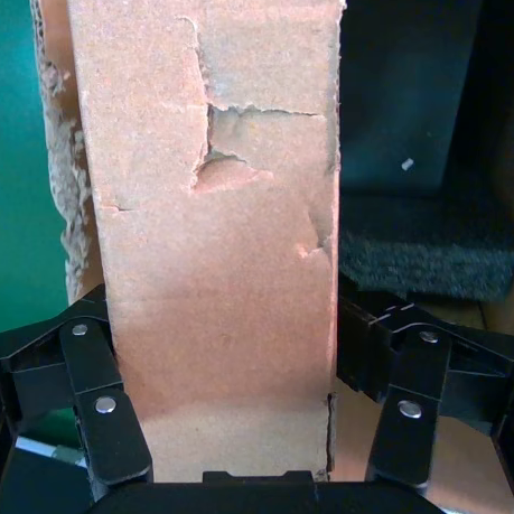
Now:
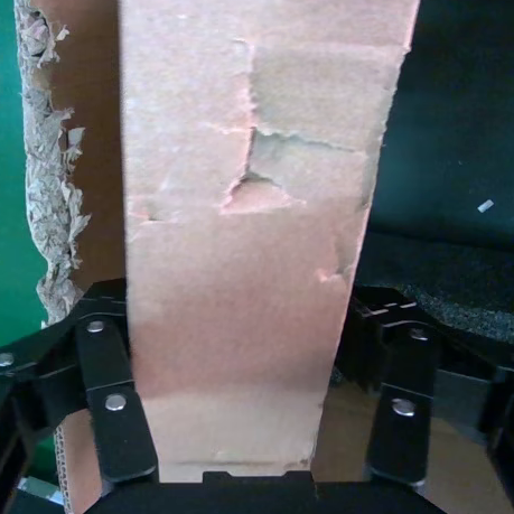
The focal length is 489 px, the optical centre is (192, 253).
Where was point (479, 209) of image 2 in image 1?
[402, 168]
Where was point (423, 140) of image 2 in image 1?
[351, 114]
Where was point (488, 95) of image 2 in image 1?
[396, 74]
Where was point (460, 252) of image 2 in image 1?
[388, 202]
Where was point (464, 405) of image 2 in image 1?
on the gripper
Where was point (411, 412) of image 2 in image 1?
on the gripper
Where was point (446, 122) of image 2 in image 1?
[366, 98]
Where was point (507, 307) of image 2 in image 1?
[414, 240]
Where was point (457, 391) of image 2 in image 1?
on the gripper
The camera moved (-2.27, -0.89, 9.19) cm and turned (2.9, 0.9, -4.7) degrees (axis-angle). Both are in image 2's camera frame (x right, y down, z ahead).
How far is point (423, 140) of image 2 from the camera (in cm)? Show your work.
Match in image 1: (351, 114)
Lens distortion: small
With the camera's turn undone = (351, 114) rotated by (-2.9, -0.9, 4.7) degrees = (350, 154)
Disparity in x = 350 − 423 = -73 px
Pixels from centre = 350 − 192 = 158 px
Depth = (focal length × move right − pixels from centre × move ahead) ÷ disparity = (489 × (-2.27) − 158 × 9.19) ÷ (-73) = (-1110.03 − 1452.02) ÷ (-73) = -2562.05 ÷ (-73) = 35.1 cm
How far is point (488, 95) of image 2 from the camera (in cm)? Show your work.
Match in image 1: (396, 74)
Lens distortion: small
With the camera's turn undone = (396, 74) rotated by (-2.9, -0.9, 4.7) degrees = (396, 119)
Disparity in x = 396 − 488 = -92 px
Pixels from centre = 396 − 192 = 204 px
Depth = (focal length × move right − pixels from centre × move ahead) ÷ disparity = (489 × (-2.27) − 204 × 9.19) ÷ (-92) = (-1110.03 − 1874.76) ÷ (-92) = -2984.79 ÷ (-92) = 32.4 cm
